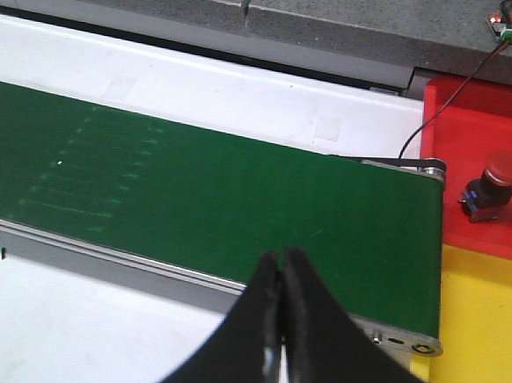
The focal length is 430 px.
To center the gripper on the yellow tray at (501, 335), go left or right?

Right.

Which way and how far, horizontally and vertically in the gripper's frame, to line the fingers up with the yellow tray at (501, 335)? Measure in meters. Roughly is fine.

Right 0.19 meters, then down 0.20 meters.

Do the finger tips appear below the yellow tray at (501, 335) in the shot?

No.

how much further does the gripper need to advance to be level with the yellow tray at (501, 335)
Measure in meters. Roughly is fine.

~0.20 meters.

